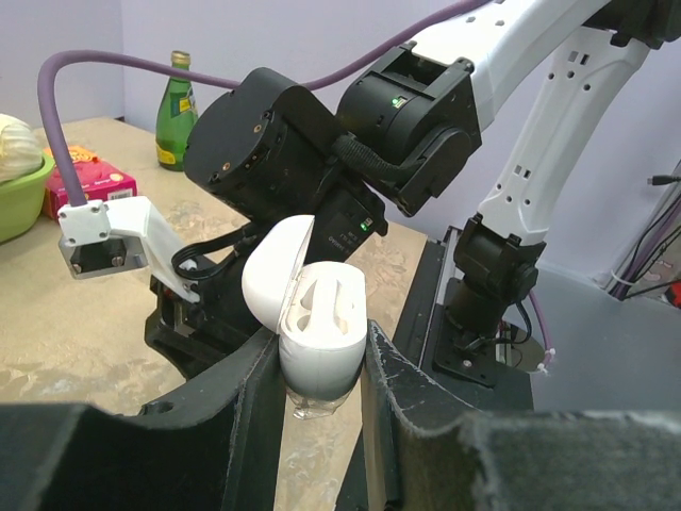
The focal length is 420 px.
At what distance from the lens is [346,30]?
2.226ft

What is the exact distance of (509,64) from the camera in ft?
0.83

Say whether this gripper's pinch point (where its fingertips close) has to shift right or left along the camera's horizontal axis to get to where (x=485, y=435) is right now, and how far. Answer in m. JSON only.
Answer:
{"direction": "right", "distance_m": 0.019}

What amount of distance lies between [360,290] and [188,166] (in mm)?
119

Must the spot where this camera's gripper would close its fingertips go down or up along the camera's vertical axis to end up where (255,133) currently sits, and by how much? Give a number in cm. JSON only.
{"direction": "up", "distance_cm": 8.0}

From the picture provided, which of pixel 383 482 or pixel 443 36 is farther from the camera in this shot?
pixel 443 36

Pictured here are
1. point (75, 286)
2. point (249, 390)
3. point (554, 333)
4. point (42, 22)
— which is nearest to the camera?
point (249, 390)

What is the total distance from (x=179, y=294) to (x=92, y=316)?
0.754 ft

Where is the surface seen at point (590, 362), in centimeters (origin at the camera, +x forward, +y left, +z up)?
(52.8, -31.2, -13.3)

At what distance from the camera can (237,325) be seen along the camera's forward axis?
24.3 centimetres

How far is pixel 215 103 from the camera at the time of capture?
206 millimetres

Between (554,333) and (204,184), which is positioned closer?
(204,184)

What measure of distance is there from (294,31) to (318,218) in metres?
0.60

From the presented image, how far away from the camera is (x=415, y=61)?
251mm

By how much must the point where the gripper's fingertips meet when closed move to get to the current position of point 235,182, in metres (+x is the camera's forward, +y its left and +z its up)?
(0.039, 0.042, 0.059)

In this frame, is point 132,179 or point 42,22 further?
point 42,22

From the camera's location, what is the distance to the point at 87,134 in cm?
74.9

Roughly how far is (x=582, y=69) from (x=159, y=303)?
0.37 m

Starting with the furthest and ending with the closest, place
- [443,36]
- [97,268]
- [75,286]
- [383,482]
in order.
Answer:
1. [75,286]
2. [443,36]
3. [97,268]
4. [383,482]

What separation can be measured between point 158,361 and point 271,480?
31.5cm

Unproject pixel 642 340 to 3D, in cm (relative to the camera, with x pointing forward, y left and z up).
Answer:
(60.7, -43.6, -12.0)

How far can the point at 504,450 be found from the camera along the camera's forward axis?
0.03 metres

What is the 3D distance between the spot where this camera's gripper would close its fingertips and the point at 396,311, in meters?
0.39

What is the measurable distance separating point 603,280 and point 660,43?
490mm

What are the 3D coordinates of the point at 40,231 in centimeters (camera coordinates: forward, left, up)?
(48.7, 36.4, 3.2)

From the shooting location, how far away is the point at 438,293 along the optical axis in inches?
23.18

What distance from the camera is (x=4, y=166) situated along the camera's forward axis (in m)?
0.40
